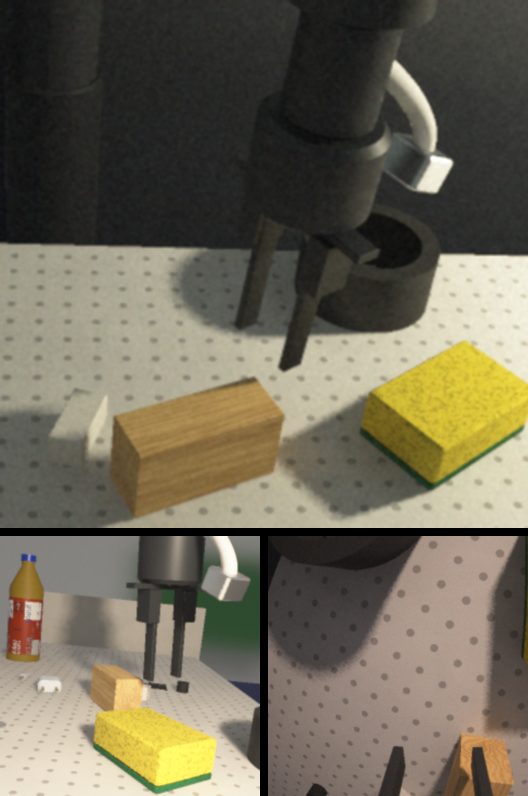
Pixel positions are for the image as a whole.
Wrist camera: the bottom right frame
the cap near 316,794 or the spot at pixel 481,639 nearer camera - The spot at pixel 481,639.
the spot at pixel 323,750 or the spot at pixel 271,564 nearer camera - The spot at pixel 323,750.
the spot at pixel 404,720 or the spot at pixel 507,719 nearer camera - The spot at pixel 507,719.
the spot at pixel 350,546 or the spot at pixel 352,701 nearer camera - The spot at pixel 350,546.
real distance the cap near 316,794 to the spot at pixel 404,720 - 15.1 centimeters.
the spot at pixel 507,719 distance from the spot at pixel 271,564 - 56.7 centimeters.
